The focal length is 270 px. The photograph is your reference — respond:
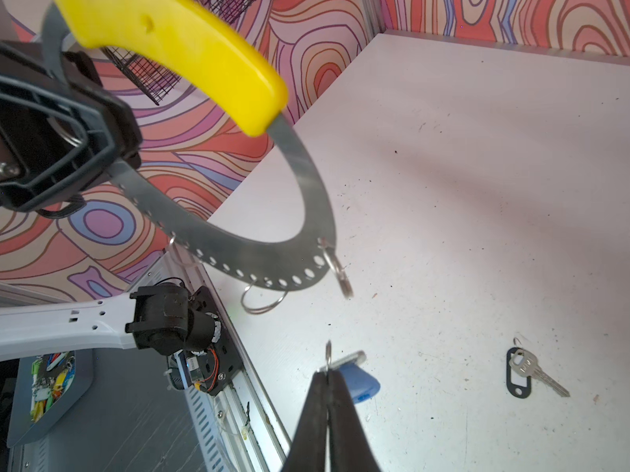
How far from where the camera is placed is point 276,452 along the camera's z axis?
0.367 meters

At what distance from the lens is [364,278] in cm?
41.9

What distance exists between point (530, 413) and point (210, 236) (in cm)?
35.9

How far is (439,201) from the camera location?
0.418 meters

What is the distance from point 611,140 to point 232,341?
0.639m

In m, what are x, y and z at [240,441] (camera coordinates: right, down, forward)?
(-0.108, 0.285, 0.395)

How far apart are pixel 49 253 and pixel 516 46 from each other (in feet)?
3.323

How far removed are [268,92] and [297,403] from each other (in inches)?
16.23

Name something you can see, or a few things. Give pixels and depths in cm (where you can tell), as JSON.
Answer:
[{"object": "black-tagged key", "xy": [527, 372], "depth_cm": 28.1}, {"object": "keyring", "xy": [247, 249]}, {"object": "blue-tagged key", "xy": [358, 382]}]

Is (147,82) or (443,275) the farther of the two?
(147,82)

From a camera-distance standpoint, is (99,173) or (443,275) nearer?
(99,173)

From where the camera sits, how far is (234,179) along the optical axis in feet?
2.361

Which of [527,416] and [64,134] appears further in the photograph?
[527,416]

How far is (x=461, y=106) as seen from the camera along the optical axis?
48.0 cm

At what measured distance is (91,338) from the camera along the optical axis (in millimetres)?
360

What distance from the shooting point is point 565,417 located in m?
0.258

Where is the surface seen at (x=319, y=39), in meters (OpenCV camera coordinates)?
(0.013, -0.468, 0.672)

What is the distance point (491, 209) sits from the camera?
376 millimetres
